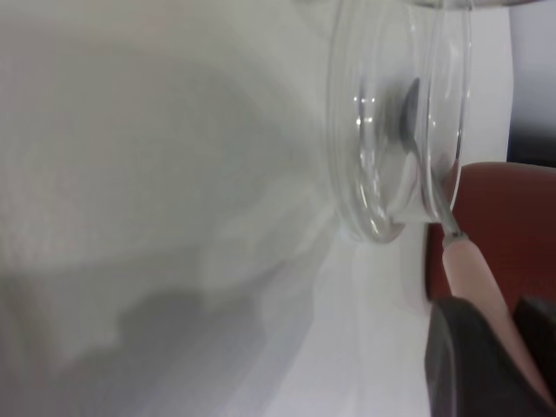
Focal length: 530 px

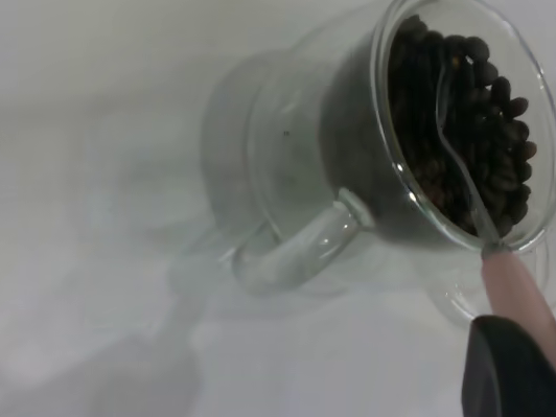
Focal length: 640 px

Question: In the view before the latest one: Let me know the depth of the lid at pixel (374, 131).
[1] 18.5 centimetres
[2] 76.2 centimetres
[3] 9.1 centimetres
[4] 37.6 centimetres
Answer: 1

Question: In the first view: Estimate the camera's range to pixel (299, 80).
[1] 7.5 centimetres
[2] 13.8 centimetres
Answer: 2

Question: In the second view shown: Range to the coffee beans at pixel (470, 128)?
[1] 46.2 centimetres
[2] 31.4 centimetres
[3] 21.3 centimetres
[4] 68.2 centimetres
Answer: 3

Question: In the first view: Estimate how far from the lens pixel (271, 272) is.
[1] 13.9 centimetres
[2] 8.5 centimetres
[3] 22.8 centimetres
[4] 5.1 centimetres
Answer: 1

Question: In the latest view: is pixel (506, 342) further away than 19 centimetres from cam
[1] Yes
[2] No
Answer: 2

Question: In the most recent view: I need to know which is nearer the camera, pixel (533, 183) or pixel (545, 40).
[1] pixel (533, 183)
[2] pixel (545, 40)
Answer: 1

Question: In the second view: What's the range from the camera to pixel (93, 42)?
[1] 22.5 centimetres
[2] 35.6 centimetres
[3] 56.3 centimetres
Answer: 1

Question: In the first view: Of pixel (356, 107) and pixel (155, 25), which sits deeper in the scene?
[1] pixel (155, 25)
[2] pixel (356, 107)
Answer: 2

